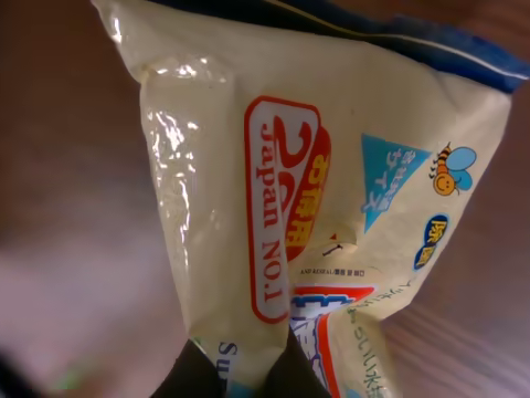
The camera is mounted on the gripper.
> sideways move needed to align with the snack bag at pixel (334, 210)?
right by 3cm
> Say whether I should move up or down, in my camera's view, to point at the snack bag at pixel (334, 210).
up
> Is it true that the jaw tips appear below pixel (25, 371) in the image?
no
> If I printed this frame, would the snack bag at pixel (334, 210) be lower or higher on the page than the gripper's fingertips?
higher
